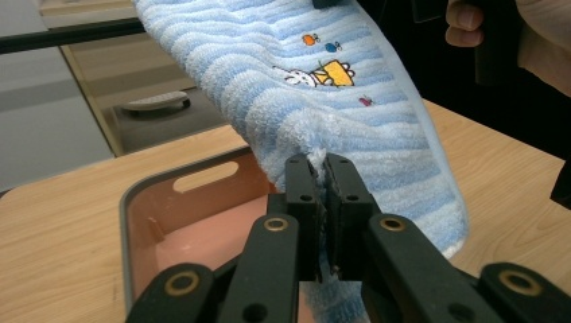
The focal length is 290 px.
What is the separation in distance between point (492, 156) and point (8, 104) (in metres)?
1.544

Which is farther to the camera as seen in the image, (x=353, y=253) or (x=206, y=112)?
(x=206, y=112)

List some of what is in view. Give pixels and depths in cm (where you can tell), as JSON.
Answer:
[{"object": "towel", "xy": [337, 86]}, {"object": "tray", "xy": [128, 222], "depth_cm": 29.4}]

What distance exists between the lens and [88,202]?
43.8 centimetres

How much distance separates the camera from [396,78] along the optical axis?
17.6 centimetres

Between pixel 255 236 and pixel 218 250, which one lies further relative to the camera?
pixel 218 250

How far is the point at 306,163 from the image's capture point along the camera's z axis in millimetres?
100

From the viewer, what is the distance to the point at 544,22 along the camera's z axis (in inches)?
5.82

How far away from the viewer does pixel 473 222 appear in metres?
0.372

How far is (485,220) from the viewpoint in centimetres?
37.5

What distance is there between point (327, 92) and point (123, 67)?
139.4cm

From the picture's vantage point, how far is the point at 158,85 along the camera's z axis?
1397 millimetres

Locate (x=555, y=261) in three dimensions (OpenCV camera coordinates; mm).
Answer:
(301, 112, 324)

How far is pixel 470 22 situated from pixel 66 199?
0.543 meters

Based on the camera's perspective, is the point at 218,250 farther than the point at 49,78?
No

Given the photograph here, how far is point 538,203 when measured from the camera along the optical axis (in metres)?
0.393

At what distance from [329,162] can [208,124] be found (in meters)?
1.753

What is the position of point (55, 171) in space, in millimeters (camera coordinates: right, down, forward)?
(-1031, 44, 1300)
